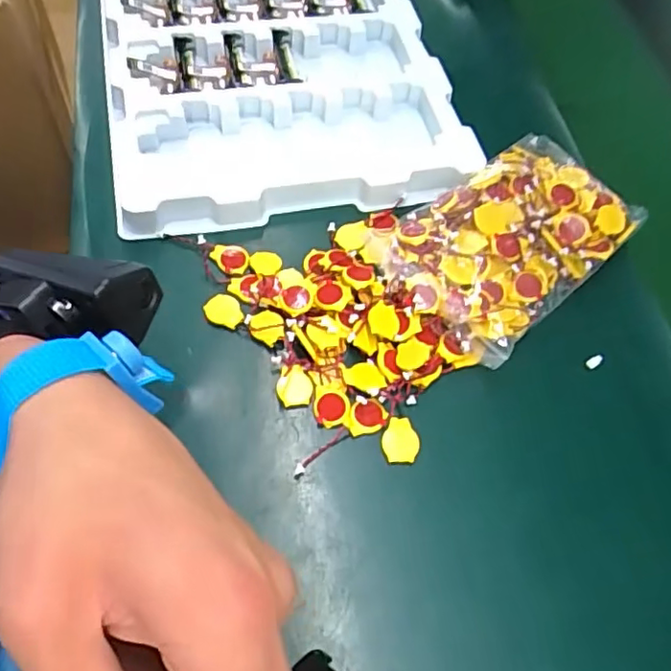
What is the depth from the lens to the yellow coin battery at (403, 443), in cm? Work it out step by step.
Opposite edges: (401, 417), (401, 464)
Physical size parallel to the image plane ~ 2.5 cm
Size in the image = 464 - 417 = 47 px
Focal length ~ 610 px
Depth = focal length * physical size / size in the image = 610 * 2.5 / 47 = 32.4 cm
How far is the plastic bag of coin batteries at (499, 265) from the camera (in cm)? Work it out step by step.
Opposite edges: (421, 313), (575, 161)
Physical size parallel to the image plane ~ 13.7 cm
Size in the image = sqrt((575 - 421)**2 + (313 - 161)**2) = 216 px
Depth = focal length * physical size / size in the image = 610 * 13.7 / 216 = 38.7 cm
